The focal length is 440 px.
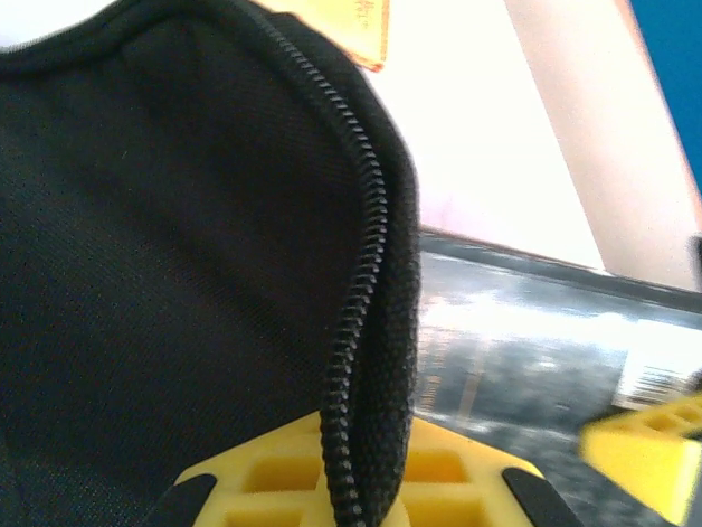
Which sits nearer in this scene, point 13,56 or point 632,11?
point 13,56

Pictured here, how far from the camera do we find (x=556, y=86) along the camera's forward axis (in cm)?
67.6

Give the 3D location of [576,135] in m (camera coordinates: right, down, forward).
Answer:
(0.351, -0.199, 0.676)

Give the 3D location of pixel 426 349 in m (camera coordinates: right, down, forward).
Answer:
(0.029, 0.033, 0.168)

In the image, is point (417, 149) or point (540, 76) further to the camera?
point (540, 76)

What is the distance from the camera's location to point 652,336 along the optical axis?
0.175 m

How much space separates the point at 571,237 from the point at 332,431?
0.641 m

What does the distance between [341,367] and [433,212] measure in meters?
0.414

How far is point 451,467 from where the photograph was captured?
0.230 ft

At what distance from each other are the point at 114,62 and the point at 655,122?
66.1 cm

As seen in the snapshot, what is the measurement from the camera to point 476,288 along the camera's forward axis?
166 millimetres

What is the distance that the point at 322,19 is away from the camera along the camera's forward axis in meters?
0.412

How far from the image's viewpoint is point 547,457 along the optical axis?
0.181 metres

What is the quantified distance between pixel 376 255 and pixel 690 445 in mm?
159

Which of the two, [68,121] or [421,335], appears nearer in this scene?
[421,335]

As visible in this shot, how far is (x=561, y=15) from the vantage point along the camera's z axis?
25.33 inches

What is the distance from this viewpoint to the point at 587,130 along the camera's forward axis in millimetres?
662

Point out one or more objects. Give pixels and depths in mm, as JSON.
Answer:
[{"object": "orange book", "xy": [352, 22], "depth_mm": 431}, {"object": "zip", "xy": [369, 273], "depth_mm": 80}, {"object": "backpack", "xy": [151, 273], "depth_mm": 208}]
